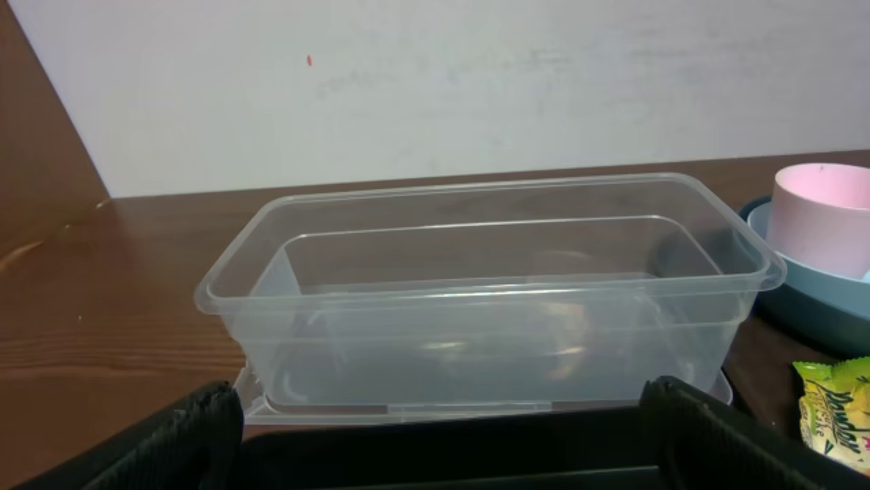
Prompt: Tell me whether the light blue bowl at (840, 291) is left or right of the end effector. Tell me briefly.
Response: Right!

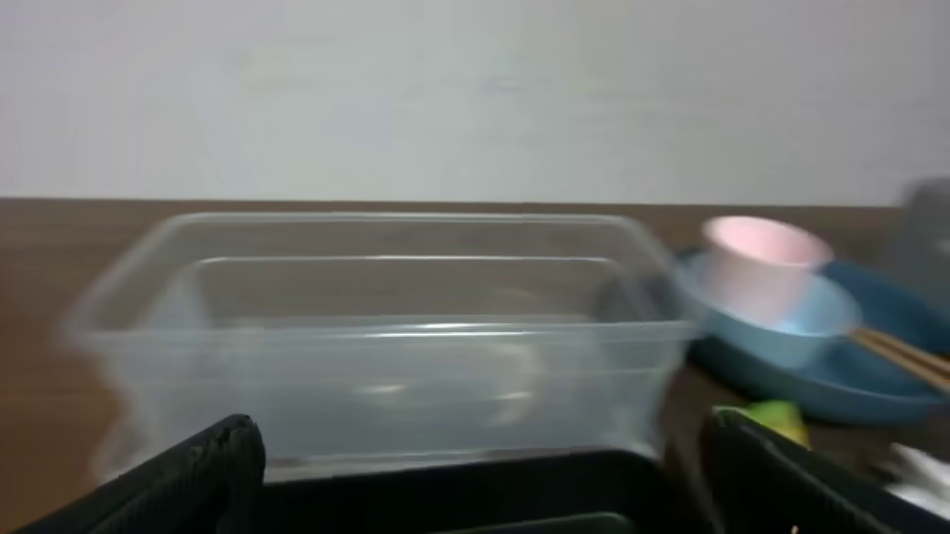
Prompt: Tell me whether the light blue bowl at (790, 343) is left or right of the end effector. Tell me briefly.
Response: Right!

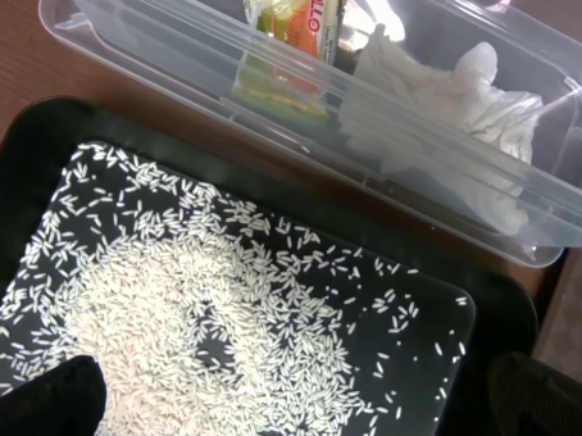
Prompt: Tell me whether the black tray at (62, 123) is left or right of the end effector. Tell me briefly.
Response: Left!

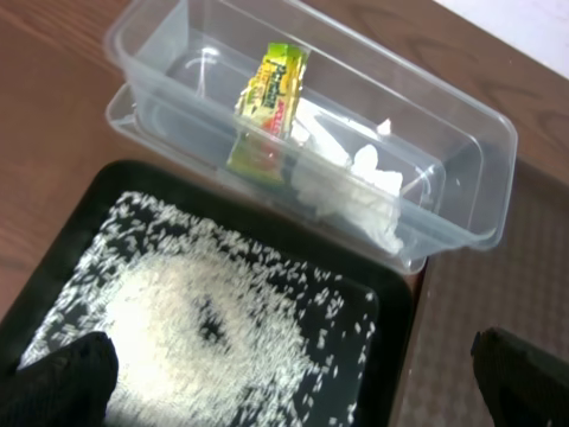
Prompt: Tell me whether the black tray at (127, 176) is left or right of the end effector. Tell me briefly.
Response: Left!

